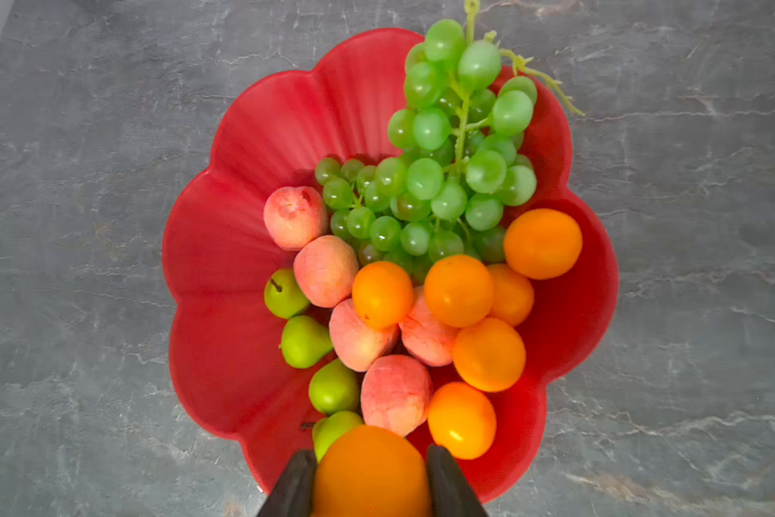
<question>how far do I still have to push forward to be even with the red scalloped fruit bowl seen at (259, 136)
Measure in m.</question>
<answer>0.178</answer>
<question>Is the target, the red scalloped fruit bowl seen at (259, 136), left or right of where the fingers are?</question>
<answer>left</answer>
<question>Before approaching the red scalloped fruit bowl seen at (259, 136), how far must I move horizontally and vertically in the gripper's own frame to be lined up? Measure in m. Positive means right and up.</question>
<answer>(-0.077, 0.067)</answer>
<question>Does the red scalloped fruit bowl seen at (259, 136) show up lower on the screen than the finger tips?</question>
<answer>no</answer>
